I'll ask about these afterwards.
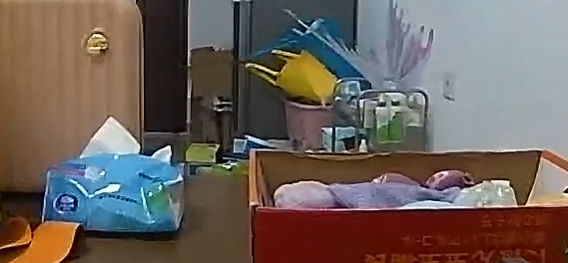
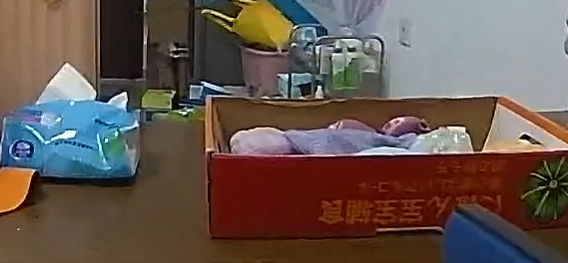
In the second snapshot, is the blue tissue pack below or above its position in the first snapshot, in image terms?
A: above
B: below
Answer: A: above
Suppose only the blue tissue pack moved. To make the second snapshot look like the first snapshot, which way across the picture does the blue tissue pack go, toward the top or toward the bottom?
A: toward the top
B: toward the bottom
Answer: B: toward the bottom
